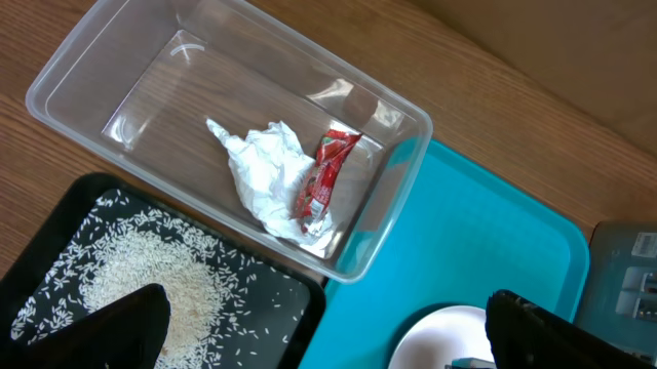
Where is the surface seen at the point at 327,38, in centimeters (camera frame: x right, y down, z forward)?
(-0.3, -19.2, 43.2)

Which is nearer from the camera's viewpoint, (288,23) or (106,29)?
(106,29)

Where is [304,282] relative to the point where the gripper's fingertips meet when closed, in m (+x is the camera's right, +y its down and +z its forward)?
(-0.028, 0.074, 0.276)

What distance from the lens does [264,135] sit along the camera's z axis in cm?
35.6

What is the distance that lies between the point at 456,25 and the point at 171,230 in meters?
0.457

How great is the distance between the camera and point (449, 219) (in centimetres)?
42.3

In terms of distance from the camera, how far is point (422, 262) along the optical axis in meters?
0.407

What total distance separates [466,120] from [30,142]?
0.512 metres

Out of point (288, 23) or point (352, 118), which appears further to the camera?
point (288, 23)

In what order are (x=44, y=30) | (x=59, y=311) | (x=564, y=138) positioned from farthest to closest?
1. (x=564, y=138)
2. (x=44, y=30)
3. (x=59, y=311)

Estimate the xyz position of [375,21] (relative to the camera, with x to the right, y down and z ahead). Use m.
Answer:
(0.061, -0.224, 0.451)

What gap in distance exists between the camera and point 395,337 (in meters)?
0.386

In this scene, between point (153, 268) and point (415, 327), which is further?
point (415, 327)

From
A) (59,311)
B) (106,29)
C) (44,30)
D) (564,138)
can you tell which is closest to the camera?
(106,29)

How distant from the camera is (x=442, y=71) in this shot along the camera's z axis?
18.10 inches

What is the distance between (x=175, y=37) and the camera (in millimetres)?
386

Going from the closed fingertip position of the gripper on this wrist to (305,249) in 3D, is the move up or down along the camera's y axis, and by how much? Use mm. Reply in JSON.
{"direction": "down", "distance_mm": 38}

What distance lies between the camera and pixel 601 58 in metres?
0.408

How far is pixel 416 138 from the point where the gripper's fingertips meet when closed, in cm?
26.3

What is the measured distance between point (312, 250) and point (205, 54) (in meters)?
0.262

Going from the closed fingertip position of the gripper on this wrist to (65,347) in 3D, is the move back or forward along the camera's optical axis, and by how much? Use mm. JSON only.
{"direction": "back", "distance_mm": 36}

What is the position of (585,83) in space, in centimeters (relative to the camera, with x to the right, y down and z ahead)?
(34.9, -14.0, 45.1)

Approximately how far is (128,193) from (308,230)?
19.4 cm

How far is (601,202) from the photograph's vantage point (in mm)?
481

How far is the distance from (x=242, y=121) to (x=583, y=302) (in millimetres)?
488

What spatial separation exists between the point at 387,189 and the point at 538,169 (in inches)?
10.41

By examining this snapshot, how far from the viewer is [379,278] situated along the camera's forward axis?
1.290 feet
